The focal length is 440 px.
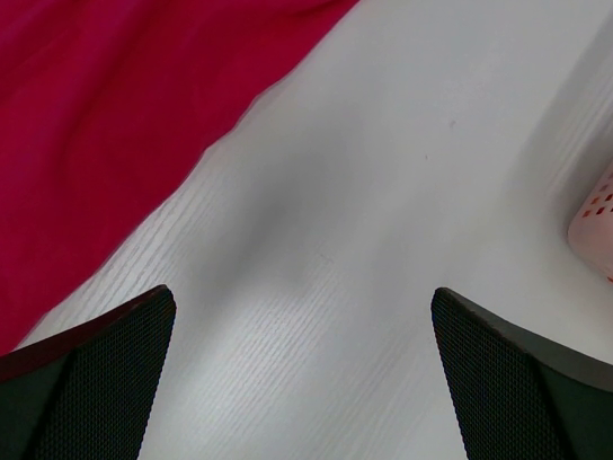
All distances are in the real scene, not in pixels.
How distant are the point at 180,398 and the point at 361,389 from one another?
113 millimetres

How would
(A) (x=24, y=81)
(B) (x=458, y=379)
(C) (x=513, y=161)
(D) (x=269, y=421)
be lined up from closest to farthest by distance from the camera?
(B) (x=458, y=379) < (A) (x=24, y=81) < (D) (x=269, y=421) < (C) (x=513, y=161)

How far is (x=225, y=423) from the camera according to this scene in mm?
268

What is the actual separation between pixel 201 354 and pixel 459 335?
7.10 inches

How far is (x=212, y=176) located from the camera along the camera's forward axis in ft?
0.86

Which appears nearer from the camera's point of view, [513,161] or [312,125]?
[312,125]

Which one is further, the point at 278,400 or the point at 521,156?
the point at 521,156

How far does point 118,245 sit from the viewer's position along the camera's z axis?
0.825ft

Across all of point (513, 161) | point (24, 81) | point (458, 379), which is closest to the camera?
point (458, 379)

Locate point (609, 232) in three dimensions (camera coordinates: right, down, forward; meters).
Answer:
(0.176, 0.002, 0.253)

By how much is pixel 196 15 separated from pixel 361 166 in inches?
5.01

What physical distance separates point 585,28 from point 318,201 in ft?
0.73

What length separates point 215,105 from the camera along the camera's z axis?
0.25 meters

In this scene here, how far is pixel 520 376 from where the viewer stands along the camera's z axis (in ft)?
0.29

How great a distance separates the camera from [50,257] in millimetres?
240

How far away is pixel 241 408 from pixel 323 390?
0.173 ft

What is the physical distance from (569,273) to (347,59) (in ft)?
0.70

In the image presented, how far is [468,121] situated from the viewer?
11.42 inches

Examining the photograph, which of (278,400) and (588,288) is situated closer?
(278,400)

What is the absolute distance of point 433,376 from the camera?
0.29 metres

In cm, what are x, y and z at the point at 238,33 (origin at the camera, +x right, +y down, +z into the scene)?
(-3.9, -11.1, 25.2)

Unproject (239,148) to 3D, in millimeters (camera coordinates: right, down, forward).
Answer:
(-40, -49, 265)

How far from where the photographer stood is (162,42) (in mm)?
242
